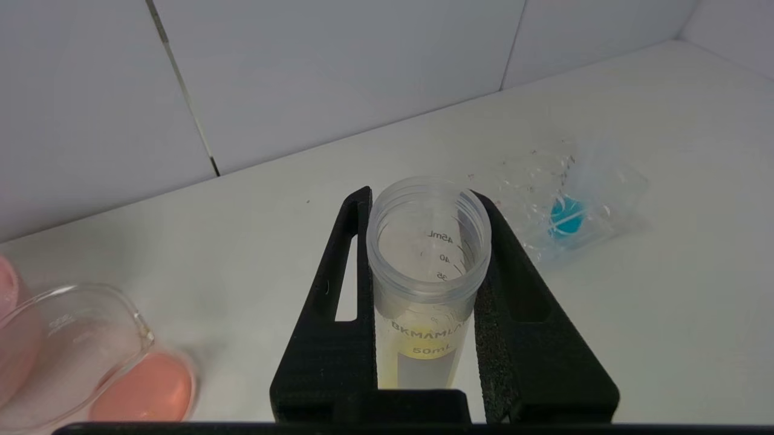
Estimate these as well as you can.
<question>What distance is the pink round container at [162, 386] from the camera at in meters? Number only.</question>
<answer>0.293</answer>
